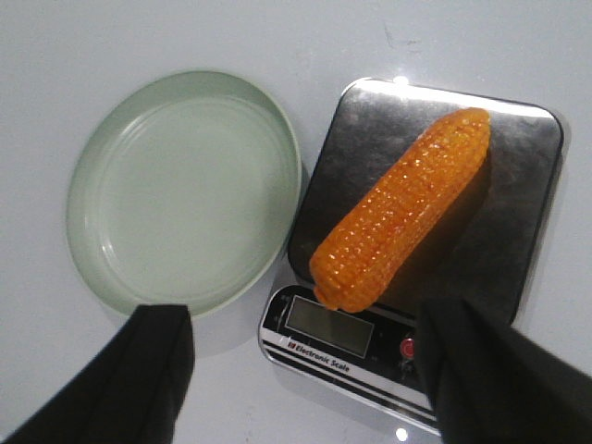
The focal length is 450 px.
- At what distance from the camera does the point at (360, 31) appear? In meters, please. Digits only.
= 0.358
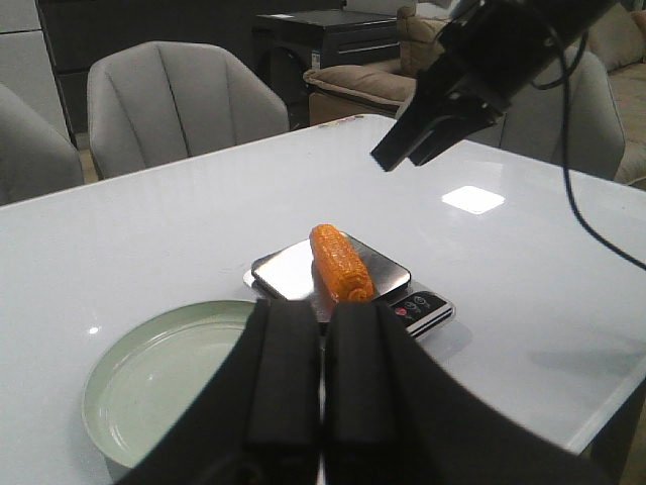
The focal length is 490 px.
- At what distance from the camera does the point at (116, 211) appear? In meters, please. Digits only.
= 0.765
